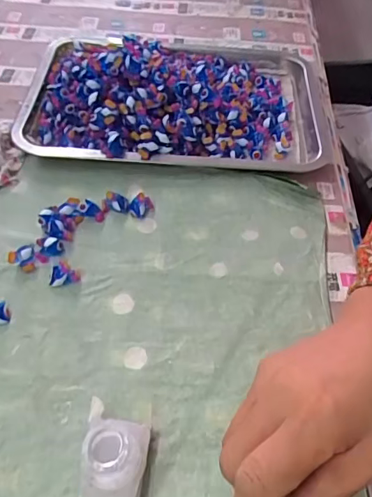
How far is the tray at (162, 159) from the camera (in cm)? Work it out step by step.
Edge pixels: (14, 119), (329, 139)
Physical span: about 33.5 cm
Span in pixels = sqrt((329 - 14)^2 + (139 - 119)^2) = 316 px
Focal length: about 460 px
Distance = focal length * physical span / span in pixels = 460 * 33.5 / 316 = 48.8 cm
